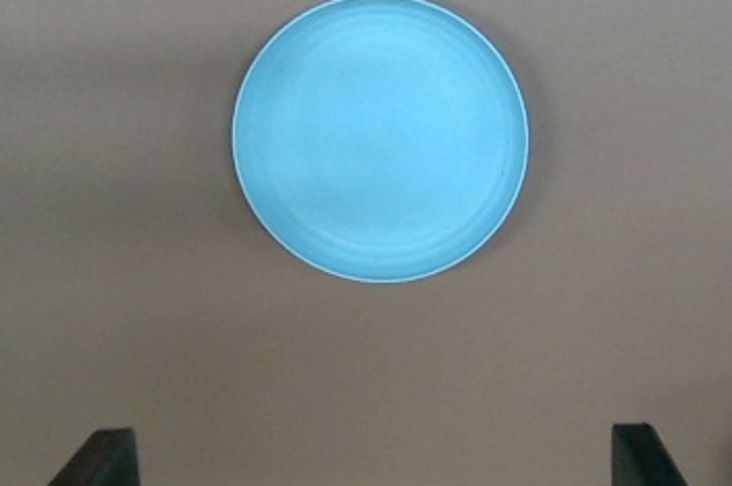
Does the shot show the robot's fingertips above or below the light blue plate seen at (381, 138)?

Below.

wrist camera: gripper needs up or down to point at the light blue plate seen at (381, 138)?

Up.

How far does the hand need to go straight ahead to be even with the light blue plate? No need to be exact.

41 cm.

